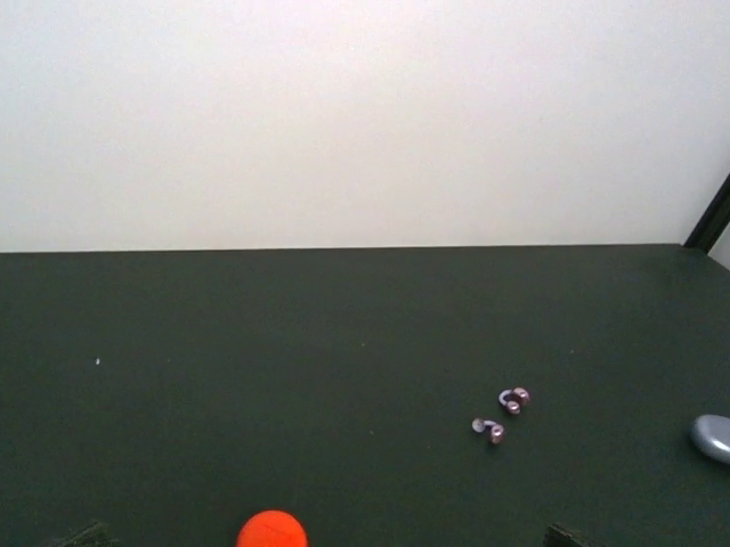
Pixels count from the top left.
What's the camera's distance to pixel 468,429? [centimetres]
47 cm or so.

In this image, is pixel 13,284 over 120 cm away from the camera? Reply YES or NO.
NO.

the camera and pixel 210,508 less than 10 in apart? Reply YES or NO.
NO.

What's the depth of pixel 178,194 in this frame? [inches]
Roughly 24 in.

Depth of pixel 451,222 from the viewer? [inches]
Its depth is about 30 in.

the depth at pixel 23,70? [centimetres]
Estimated at 49 cm.

